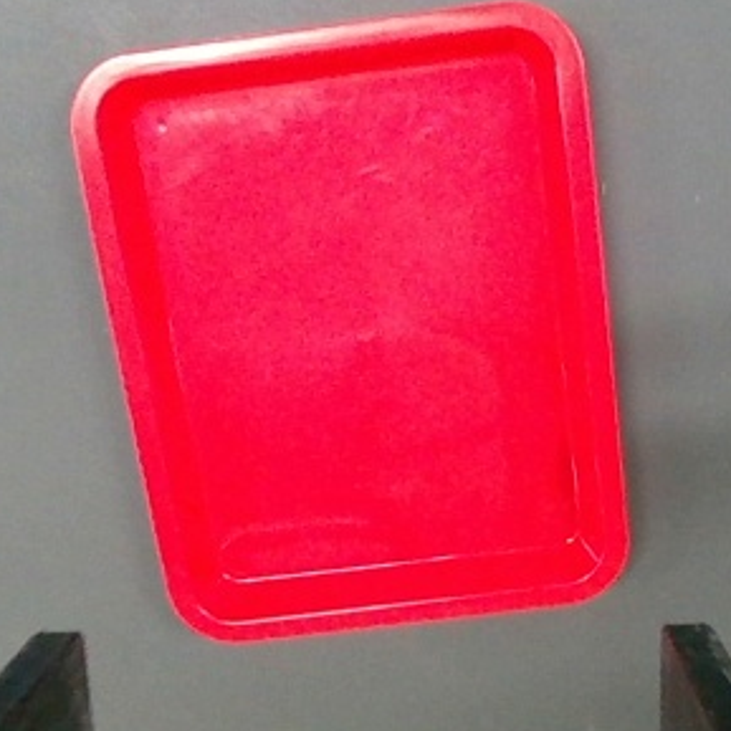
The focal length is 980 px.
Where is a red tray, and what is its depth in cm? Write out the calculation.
Location: (345, 221)
Edge pixels: (318, 28), (401, 621)
Span in the image = sqrt((401 - 318)**2 + (621 - 28)**2) = 599 px
Physical span ~ 33.5 cm
Depth = focal length * physical span / span in the image = 980 * 33.5 / 599 = 54.8 cm
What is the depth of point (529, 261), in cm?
54.5
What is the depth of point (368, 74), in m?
0.522
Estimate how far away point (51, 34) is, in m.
0.519
